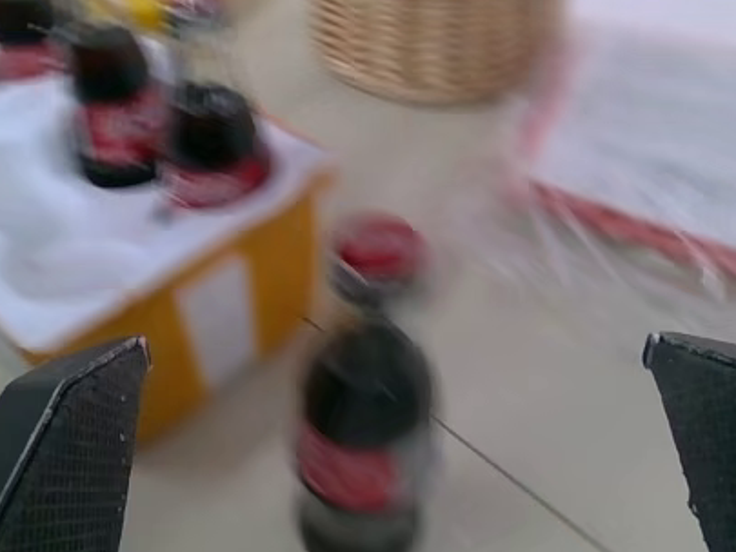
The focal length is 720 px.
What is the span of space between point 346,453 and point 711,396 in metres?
0.16

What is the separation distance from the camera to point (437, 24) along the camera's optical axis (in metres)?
0.51

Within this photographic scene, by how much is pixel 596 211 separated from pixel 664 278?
0.175 feet

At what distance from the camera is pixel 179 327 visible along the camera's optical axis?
0.31m

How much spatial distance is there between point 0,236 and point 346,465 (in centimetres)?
20.2

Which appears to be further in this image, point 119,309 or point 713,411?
point 119,309

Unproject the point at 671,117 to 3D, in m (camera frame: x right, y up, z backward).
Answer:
(0.201, 0.105, -0.507)

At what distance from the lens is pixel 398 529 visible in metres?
0.28

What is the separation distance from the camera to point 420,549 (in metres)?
0.32

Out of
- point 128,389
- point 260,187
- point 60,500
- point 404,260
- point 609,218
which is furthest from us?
point 609,218

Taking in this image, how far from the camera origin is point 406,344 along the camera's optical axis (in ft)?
0.78

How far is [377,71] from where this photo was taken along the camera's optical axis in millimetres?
530

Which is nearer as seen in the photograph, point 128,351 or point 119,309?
point 128,351

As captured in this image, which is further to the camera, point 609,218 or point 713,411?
point 609,218

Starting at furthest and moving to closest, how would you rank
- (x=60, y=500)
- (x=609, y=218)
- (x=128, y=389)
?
(x=609, y=218)
(x=128, y=389)
(x=60, y=500)

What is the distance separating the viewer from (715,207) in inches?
17.63

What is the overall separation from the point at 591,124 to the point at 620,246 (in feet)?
0.35

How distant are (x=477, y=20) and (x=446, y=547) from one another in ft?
1.22

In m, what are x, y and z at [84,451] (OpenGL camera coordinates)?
(-0.030, -0.019, -0.072)

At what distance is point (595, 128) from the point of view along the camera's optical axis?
0.49 metres

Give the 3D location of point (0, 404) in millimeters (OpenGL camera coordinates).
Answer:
(-38, -13, -69)

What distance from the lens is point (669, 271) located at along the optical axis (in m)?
0.42

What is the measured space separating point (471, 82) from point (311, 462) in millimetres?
382
